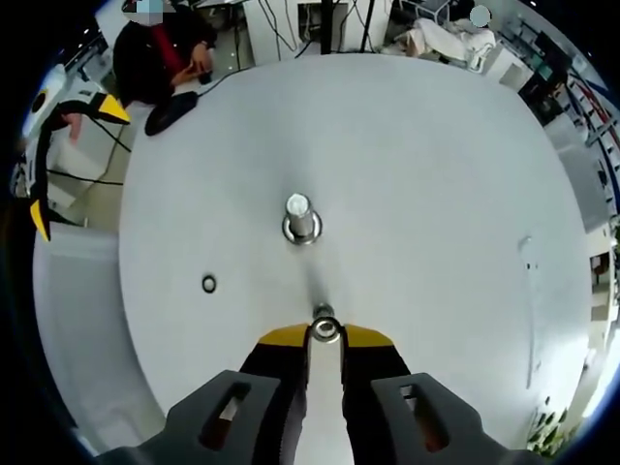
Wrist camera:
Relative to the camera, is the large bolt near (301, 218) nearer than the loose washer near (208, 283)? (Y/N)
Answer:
Y
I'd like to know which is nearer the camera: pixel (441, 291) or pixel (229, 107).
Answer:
pixel (441, 291)
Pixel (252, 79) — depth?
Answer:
approx. 25.8 centimetres
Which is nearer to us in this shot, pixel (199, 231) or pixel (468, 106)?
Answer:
pixel (199, 231)
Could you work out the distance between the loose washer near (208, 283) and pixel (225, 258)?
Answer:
approx. 3.2 centimetres
